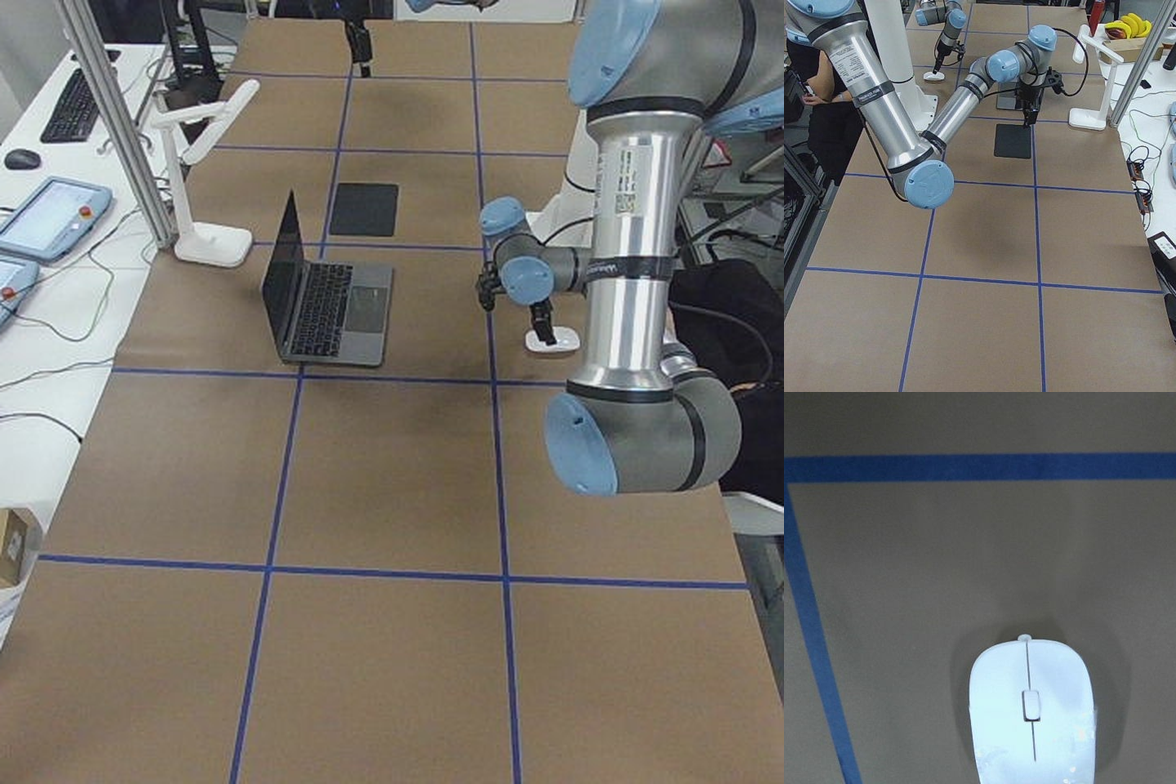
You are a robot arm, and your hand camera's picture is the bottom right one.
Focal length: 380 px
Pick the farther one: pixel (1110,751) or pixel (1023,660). pixel (1110,751)
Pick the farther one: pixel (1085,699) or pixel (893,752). pixel (893,752)
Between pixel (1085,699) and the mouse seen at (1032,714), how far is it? ~2.5 cm
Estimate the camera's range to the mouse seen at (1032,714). ~16.8 cm
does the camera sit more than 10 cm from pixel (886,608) yes
